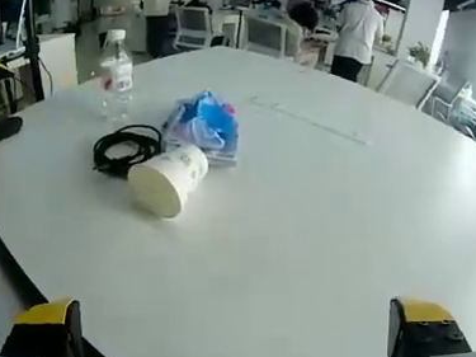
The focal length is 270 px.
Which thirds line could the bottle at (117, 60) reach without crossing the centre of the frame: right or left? left
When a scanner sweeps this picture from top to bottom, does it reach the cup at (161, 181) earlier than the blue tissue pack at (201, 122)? no
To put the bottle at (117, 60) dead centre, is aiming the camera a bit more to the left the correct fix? yes
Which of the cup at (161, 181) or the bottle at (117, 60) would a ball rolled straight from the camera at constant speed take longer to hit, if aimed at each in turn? the bottle
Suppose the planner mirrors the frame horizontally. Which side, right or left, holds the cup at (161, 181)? right
